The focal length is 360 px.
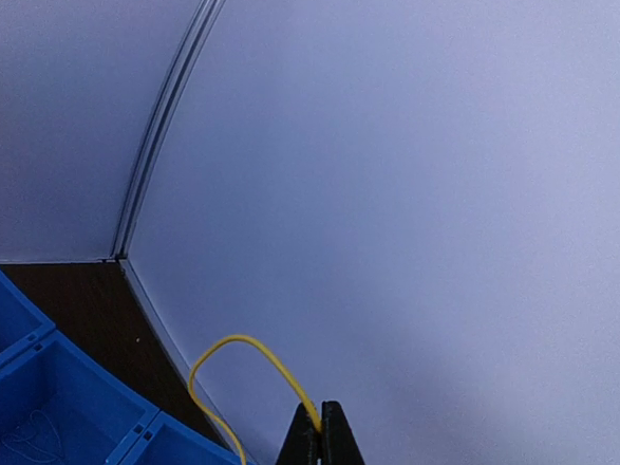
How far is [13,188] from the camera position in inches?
18.17

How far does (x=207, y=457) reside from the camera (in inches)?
12.35

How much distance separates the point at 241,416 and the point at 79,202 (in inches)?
18.82

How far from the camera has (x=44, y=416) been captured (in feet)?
1.038

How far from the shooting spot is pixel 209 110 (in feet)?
1.718

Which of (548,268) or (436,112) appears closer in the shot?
(548,268)

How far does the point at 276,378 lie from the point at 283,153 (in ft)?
0.918

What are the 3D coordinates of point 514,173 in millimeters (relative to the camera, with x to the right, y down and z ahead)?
(173, -49, 266)

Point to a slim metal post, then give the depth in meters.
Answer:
[163,124], 0.597 meters

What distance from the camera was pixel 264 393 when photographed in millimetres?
440

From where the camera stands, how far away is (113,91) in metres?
0.511

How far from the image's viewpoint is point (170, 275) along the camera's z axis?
580 millimetres

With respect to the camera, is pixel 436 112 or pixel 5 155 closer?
pixel 436 112

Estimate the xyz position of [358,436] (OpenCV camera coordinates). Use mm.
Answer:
(53, 227, 352)

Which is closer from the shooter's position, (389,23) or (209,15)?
(389,23)

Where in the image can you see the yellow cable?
[239,338]

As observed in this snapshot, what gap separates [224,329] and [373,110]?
1.151ft

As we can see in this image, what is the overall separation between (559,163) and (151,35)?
1.975ft

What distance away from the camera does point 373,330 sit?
1.140 ft
